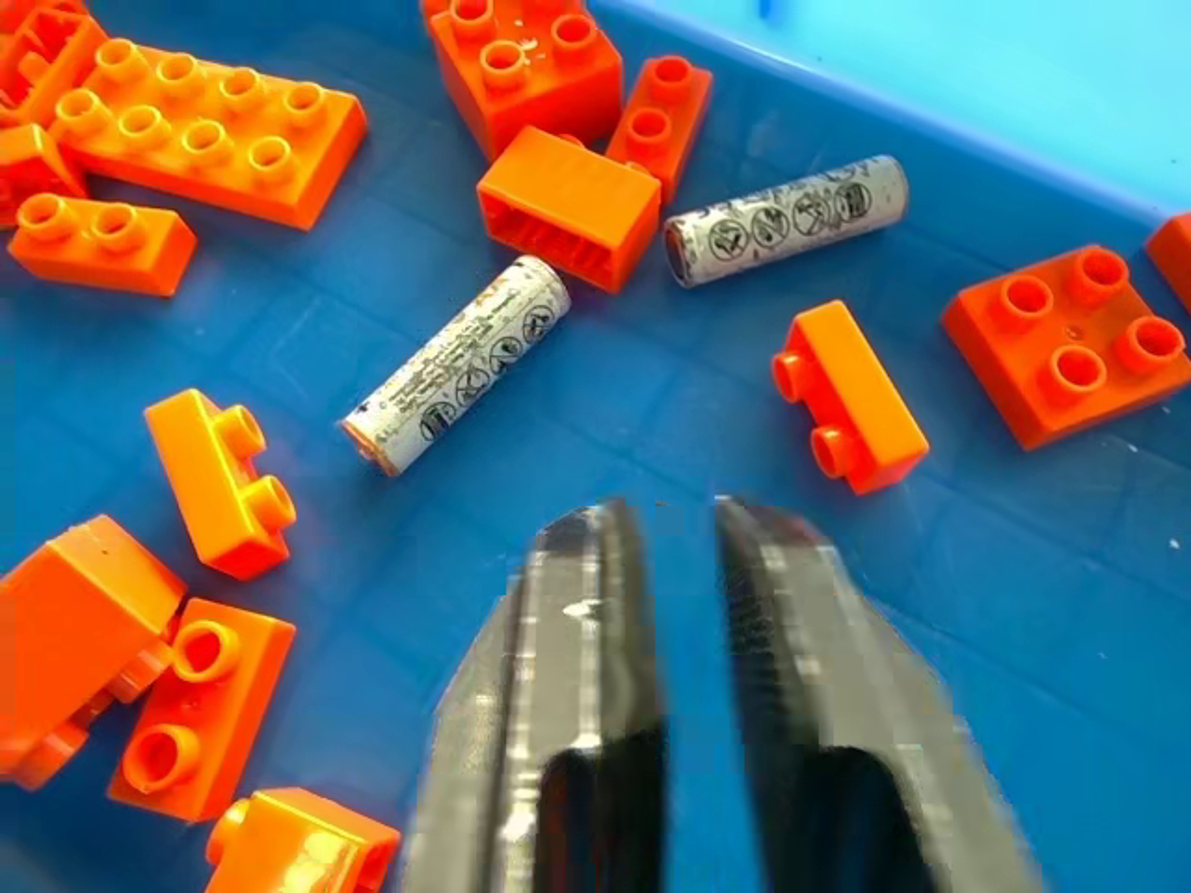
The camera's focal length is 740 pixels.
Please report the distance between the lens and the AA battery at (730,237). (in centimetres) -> 14.0 centimetres
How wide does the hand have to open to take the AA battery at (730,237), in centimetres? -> 1.3 centimetres
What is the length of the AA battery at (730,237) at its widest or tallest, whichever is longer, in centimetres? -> 4.9 centimetres
